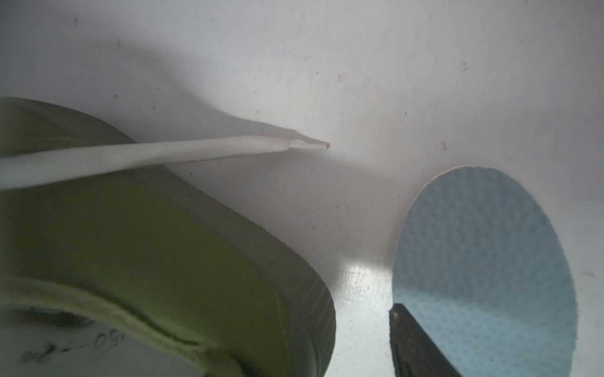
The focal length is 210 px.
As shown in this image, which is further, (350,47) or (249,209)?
(249,209)

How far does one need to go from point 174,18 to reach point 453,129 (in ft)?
0.516

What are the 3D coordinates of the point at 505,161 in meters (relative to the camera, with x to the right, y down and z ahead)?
(0.093, -0.014, 0.099)

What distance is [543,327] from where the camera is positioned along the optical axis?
0.342 feet

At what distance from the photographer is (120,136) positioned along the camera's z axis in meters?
0.126

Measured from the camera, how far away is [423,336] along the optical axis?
0.073 metres

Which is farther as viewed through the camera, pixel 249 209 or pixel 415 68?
pixel 249 209

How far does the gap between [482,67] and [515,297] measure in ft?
0.345

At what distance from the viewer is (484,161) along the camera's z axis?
101 mm

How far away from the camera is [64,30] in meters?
0.132

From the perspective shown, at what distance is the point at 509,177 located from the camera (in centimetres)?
9.9

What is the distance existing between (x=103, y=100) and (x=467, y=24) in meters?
0.206

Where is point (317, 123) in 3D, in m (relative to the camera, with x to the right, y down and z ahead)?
(0.006, -0.035, 0.112)

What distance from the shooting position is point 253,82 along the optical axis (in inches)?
4.52

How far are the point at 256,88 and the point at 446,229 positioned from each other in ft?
0.398

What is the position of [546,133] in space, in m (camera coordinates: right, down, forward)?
(0.107, -0.025, 0.094)

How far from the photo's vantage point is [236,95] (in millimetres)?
118

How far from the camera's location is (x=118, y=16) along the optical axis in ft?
0.403

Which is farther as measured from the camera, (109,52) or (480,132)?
(109,52)

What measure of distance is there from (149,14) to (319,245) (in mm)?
157
